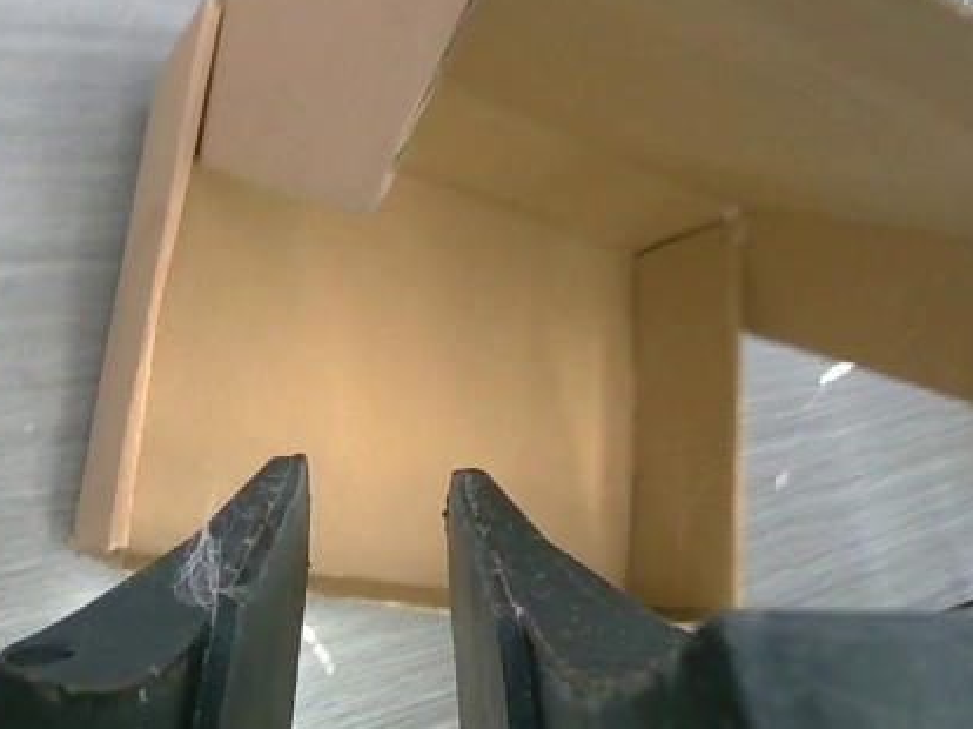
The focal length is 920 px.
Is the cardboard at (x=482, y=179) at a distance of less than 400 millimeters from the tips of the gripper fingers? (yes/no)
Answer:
yes
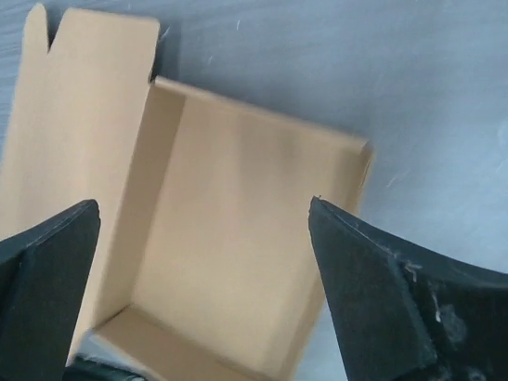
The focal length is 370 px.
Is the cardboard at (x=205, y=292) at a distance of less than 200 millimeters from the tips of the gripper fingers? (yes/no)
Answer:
no
